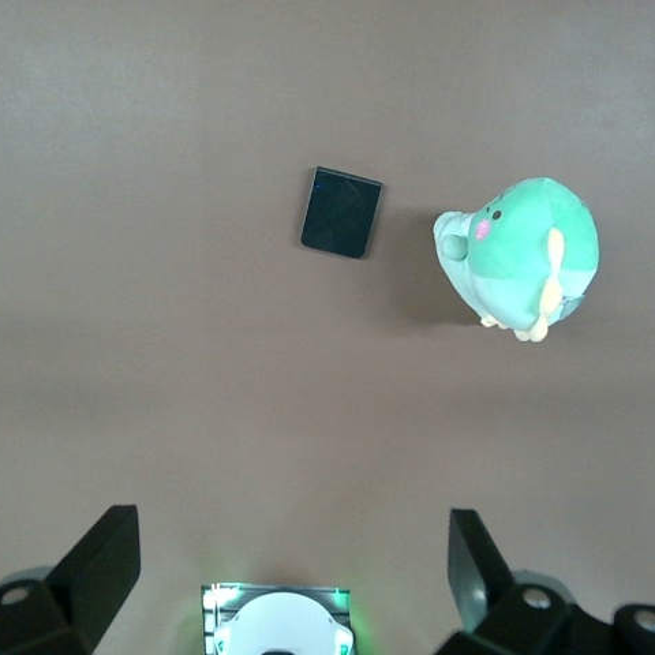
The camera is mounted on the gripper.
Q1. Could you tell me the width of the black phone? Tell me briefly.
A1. About 7.1 centimetres across.

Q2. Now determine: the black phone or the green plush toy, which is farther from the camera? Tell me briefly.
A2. Probably the black phone.

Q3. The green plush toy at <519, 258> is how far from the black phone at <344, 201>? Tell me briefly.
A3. It's about 21.4 centimetres.

